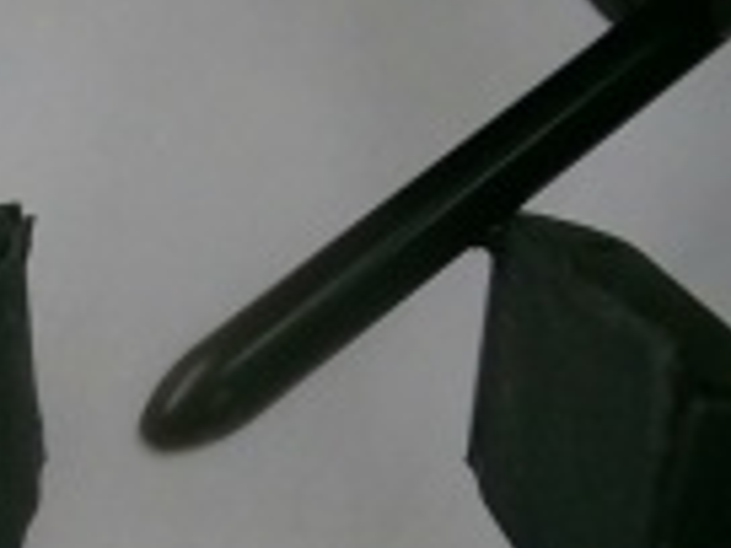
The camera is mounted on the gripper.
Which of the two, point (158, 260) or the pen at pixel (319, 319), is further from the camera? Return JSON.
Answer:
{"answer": "point (158, 260)"}
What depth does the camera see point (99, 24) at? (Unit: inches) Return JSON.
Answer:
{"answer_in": 10.5}
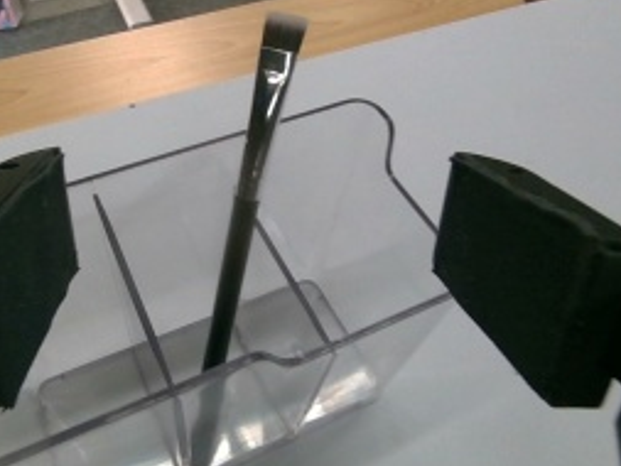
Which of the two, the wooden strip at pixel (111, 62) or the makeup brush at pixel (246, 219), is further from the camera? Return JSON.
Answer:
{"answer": "wooden strip"}
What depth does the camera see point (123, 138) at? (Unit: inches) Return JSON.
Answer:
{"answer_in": 10.9}
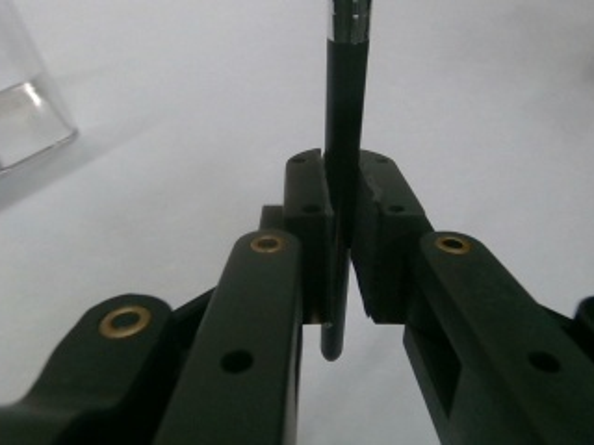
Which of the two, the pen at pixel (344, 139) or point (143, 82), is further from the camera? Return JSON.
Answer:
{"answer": "point (143, 82)"}
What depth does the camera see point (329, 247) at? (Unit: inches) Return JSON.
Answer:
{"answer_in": 3.4}
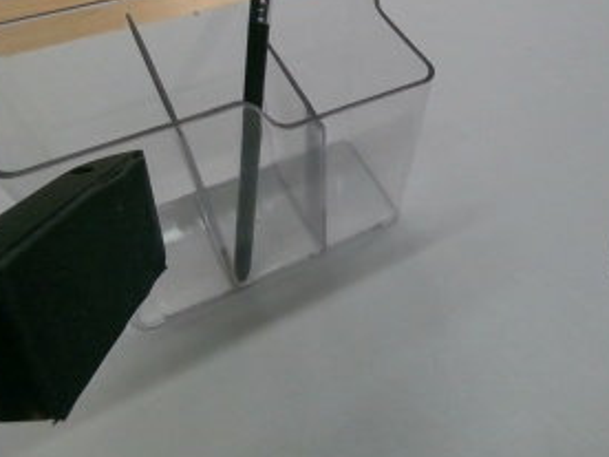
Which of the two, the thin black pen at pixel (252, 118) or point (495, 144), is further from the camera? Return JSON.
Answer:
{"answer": "point (495, 144)"}
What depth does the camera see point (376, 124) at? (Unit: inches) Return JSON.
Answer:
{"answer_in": 6.2}
